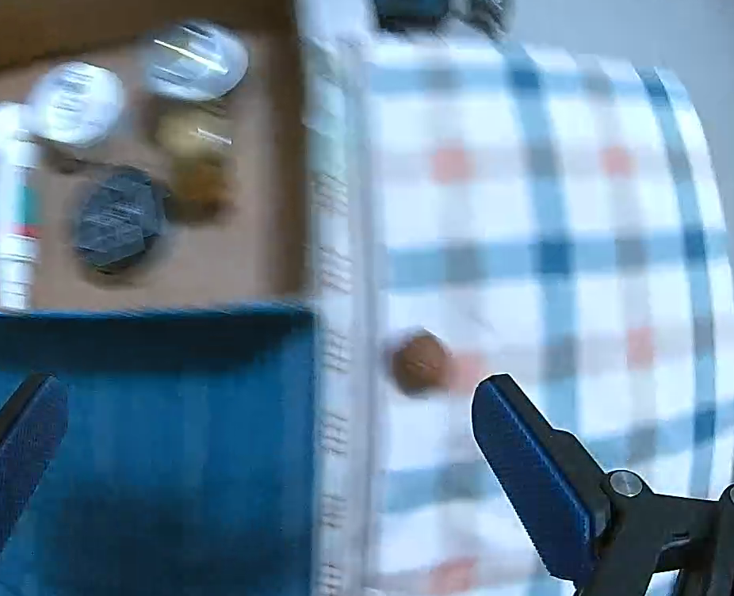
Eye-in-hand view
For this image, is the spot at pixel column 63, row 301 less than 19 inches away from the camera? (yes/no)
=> yes
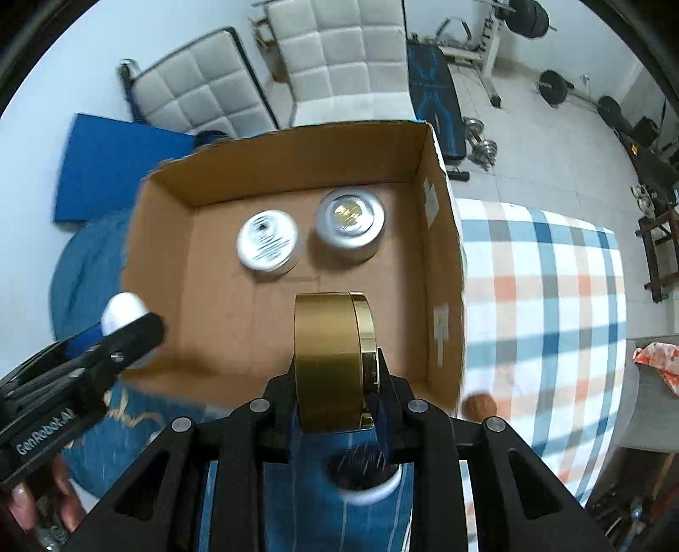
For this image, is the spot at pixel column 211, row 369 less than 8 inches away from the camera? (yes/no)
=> no
